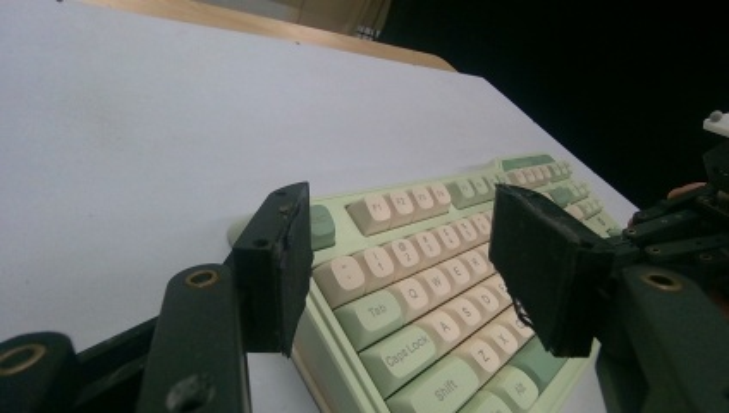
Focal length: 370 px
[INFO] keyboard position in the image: (430, 258)
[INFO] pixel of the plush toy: Plush toy not visible.
